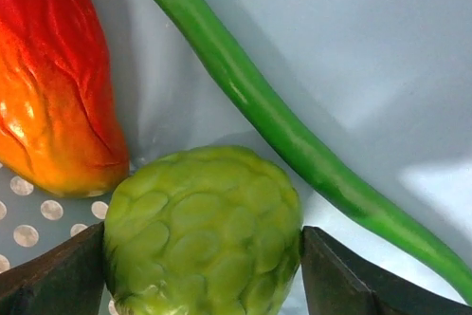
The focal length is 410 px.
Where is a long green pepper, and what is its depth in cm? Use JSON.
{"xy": [287, 136], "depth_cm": 14.4}
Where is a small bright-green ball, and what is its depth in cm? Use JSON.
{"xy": [202, 278], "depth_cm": 12.0}
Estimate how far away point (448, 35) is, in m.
0.126
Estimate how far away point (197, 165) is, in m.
0.133
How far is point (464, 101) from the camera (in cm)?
13.5
